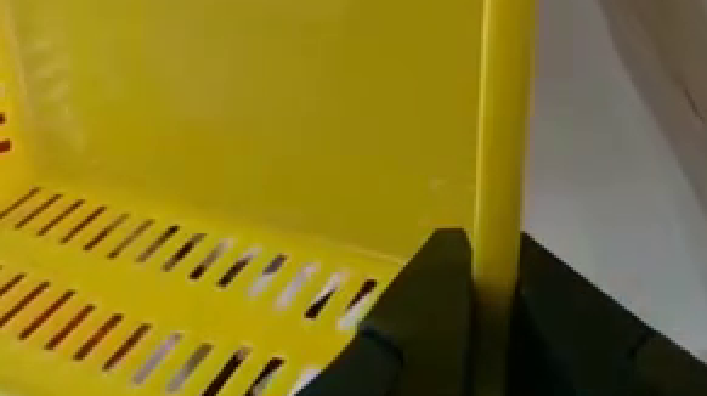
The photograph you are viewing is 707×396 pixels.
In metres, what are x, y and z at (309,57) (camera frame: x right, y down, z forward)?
(-0.008, -0.028, 0.156)

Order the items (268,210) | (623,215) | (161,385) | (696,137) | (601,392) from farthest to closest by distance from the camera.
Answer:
(623,215), (696,137), (268,210), (161,385), (601,392)

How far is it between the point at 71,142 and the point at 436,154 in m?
0.100

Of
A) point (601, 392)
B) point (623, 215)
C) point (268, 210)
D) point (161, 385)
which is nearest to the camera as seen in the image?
point (601, 392)

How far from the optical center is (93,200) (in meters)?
0.201

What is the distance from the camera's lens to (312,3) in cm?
15.0

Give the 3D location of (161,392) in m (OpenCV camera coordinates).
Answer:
(-0.035, 0.036, 0.153)

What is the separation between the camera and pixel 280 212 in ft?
0.576

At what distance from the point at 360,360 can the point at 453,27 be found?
0.269 feet

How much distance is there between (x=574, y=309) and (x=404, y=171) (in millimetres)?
79

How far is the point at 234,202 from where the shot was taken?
0.594 ft

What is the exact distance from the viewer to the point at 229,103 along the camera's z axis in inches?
6.71

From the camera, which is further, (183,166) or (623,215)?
(623,215)

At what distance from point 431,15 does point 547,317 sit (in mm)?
75

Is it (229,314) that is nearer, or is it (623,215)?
(229,314)

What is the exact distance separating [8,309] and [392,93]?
3.74 inches

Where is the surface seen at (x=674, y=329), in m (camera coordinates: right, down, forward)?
(0.132, 0.054, 0.317)

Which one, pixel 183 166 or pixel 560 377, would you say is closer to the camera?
pixel 560 377

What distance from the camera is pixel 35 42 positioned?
194 mm

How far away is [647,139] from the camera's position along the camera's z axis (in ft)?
0.973

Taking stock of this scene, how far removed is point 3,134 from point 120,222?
1.59 inches

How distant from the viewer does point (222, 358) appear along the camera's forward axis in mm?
158

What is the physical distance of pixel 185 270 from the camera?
17.7 cm
